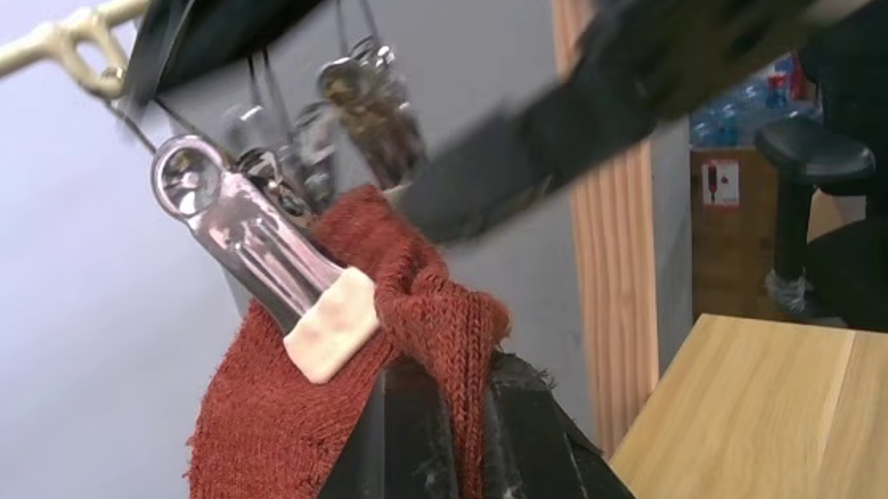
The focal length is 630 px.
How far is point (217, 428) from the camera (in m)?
0.12
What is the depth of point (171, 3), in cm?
10.7
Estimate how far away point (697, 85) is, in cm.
10.5
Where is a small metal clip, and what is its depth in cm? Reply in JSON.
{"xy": [247, 241], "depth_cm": 12.4}
